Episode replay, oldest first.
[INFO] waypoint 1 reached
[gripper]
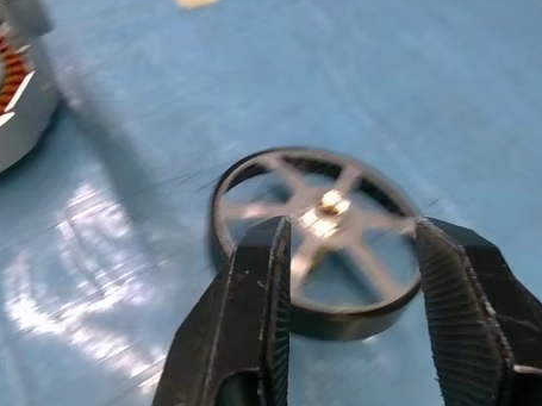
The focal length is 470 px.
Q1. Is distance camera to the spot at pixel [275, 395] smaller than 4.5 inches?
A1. Yes.

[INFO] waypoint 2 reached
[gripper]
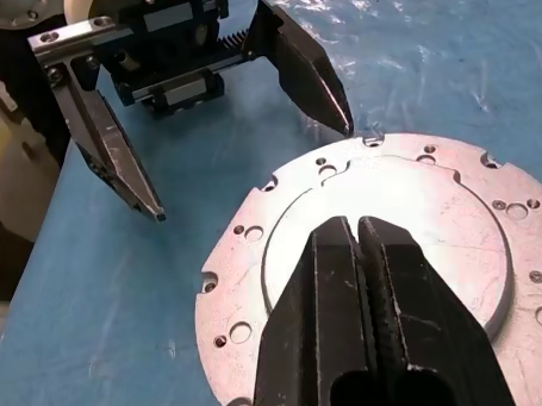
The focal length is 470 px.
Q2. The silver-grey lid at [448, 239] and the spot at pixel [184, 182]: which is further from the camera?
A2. The spot at pixel [184, 182].

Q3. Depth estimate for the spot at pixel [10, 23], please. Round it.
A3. 10 inches.

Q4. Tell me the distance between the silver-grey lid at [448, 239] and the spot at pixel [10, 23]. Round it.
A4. 10 inches.

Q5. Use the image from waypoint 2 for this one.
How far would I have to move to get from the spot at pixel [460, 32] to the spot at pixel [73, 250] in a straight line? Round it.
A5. 9 inches.

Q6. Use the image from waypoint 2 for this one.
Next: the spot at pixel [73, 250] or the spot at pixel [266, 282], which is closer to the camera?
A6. The spot at pixel [266, 282].

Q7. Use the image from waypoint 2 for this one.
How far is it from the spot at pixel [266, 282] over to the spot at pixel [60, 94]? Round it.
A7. 4 inches.

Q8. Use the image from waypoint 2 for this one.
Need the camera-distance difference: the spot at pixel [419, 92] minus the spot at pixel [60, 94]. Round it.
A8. 2 inches.

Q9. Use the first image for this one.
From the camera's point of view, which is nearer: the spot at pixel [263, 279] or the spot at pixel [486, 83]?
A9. The spot at pixel [263, 279].

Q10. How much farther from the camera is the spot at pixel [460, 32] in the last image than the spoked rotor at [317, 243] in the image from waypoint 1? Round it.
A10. 3 inches.

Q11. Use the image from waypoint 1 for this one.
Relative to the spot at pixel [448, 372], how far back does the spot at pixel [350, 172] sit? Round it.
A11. 4 inches.

